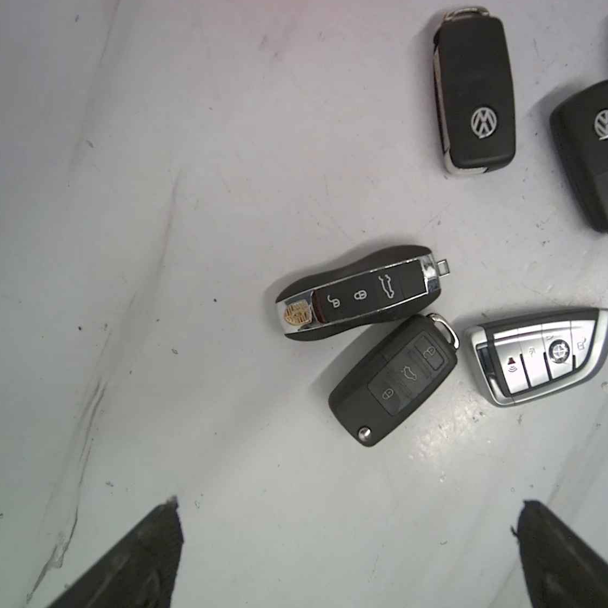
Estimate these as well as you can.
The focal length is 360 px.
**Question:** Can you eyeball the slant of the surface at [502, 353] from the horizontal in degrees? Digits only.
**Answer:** 1

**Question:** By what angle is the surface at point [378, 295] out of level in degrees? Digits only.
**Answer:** 6

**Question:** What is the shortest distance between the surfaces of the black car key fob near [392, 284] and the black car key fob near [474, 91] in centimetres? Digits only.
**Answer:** 3.5

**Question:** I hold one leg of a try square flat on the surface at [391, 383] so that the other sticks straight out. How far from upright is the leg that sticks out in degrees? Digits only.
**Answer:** 6

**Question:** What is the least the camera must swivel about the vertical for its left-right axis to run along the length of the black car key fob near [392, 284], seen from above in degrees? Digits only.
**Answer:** 14

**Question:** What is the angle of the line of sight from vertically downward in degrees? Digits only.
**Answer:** 4

